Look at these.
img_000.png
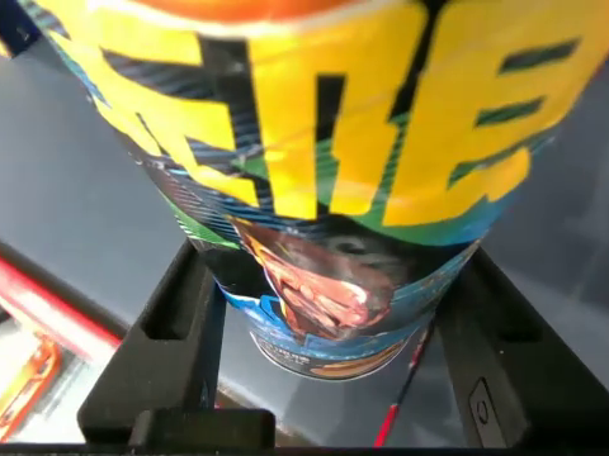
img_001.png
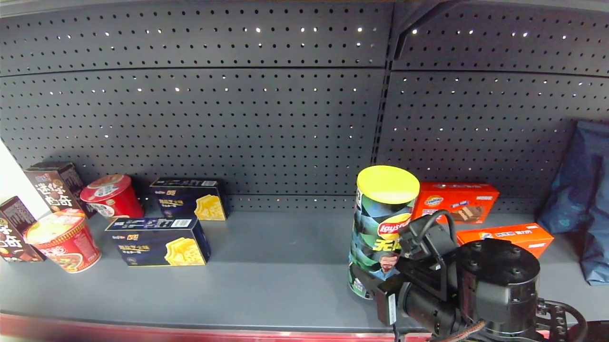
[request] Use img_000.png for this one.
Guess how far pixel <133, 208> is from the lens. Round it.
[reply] 26 cm
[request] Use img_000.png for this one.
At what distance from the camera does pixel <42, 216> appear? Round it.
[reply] 26 cm
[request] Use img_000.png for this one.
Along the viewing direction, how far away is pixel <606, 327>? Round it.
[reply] 22 cm
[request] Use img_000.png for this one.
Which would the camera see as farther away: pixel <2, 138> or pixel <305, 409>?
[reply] Pixel <2, 138>
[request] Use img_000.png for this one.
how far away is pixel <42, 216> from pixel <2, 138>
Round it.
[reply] 8 cm
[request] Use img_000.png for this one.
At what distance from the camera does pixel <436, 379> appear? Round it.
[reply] 21 cm
